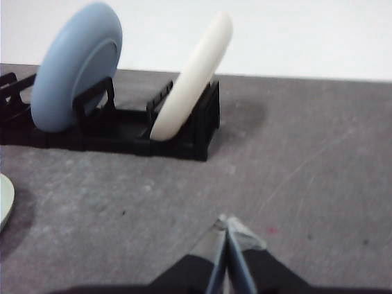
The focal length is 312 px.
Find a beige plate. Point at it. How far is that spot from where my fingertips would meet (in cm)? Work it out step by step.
Where the fingertips would meet: at (227, 225), depth ≈ 13.4 cm
Beige plate: at (195, 77), depth ≈ 33.8 cm
Forward = object depth − fingertip depth = 33.8 − 13.4 = 20.4 cm
Right of the fingertips ≈ -3.5 cm
Down from the fingertips ≈ -12.1 cm
Straight-line distance = √(forward² + right² + down²) = √(20.4² + (-3.5)² + (-12.1)²) = 24.0 cm
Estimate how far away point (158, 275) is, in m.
0.271
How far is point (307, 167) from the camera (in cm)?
41.2
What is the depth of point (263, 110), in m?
0.573
